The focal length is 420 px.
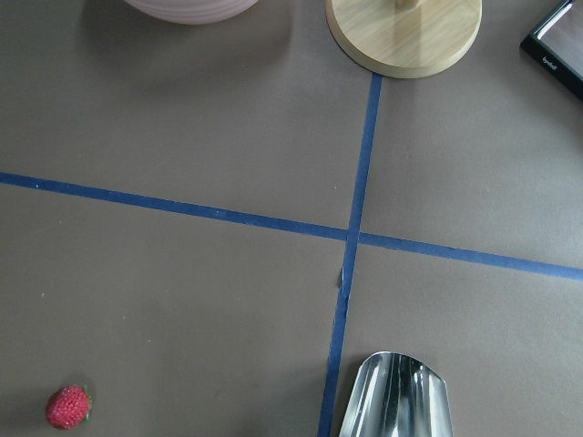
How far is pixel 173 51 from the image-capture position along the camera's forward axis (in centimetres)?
40.4

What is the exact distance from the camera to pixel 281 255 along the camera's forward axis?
37.3 cm

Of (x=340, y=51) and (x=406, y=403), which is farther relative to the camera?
(x=340, y=51)

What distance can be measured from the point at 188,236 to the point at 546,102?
0.358 meters

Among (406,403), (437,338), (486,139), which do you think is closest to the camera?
(406,403)

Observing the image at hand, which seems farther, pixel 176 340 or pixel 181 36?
pixel 181 36

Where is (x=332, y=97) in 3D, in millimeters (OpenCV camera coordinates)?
(37, -113, 398)

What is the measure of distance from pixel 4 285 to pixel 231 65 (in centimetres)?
28.4

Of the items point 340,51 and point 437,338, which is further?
point 340,51

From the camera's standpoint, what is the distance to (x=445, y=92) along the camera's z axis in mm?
401

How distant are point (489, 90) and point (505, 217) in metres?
0.123

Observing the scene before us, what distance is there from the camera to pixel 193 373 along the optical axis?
35.5 centimetres

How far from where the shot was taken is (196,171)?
384 millimetres

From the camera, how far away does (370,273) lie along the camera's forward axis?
0.371m

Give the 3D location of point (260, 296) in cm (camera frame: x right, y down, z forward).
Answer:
(-2.8, 6.9, 36.7)

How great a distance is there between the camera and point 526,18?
0.415 meters

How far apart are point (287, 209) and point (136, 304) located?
0.509 feet

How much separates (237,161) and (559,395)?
0.345 metres

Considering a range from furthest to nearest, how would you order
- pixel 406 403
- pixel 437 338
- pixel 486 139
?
pixel 486 139, pixel 437 338, pixel 406 403

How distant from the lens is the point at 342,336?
1.187 ft

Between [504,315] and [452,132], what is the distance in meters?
0.171

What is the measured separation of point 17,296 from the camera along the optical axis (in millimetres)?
364

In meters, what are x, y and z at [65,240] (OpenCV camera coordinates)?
(-0.201, 0.021, 0.373)
